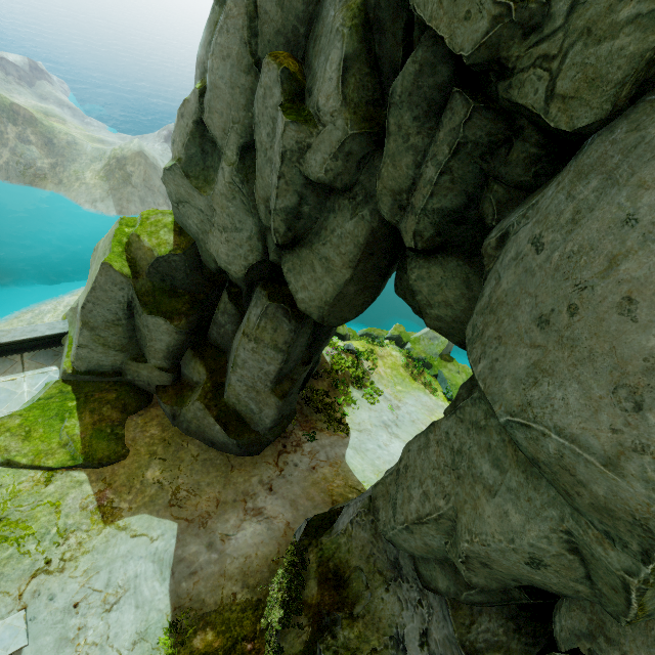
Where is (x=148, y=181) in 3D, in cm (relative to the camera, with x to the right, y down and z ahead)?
(-2142, -1749, 3928)

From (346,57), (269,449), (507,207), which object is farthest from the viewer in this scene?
(269,449)

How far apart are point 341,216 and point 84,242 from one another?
3936cm

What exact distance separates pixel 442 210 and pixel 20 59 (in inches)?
2753

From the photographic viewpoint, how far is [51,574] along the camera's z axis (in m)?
9.20

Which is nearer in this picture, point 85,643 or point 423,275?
point 423,275

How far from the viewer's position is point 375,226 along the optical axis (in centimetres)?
633

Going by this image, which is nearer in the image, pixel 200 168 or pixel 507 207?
pixel 507 207

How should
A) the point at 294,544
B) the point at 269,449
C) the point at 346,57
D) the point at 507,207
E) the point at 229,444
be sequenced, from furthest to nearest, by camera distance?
the point at 269,449 > the point at 229,444 > the point at 294,544 > the point at 346,57 > the point at 507,207

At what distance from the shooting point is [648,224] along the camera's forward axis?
2012 mm

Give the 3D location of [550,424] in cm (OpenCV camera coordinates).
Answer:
(165, 72, 242)

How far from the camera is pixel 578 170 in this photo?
273 centimetres

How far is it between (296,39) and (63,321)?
14345mm

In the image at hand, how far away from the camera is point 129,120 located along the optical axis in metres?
74.1

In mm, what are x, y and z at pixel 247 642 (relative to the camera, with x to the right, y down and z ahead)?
(-1970, 7718, 8031)

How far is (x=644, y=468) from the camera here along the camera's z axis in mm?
1942

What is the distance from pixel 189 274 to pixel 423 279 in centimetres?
940

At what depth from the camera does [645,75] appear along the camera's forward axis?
2.38 meters

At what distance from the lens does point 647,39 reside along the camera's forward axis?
7.52 feet

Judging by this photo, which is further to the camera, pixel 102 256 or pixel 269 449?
pixel 269 449

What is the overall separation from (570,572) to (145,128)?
9304 centimetres

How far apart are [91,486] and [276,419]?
6341mm

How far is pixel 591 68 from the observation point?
263 cm
